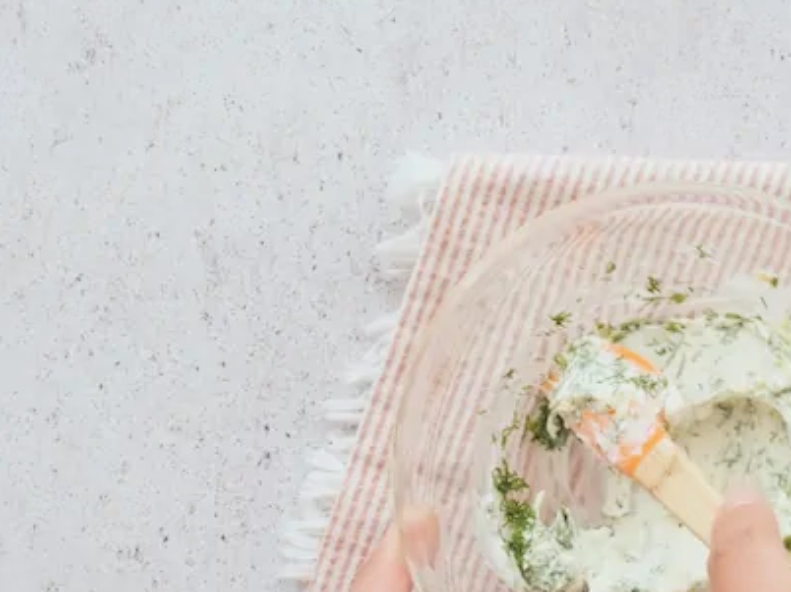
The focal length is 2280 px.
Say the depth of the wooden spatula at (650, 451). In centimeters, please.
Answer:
roughly 65.8 centimeters
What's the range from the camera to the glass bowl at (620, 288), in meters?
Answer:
roughly 0.726 meters
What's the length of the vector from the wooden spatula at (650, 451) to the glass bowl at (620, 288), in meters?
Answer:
roughly 0.086 meters
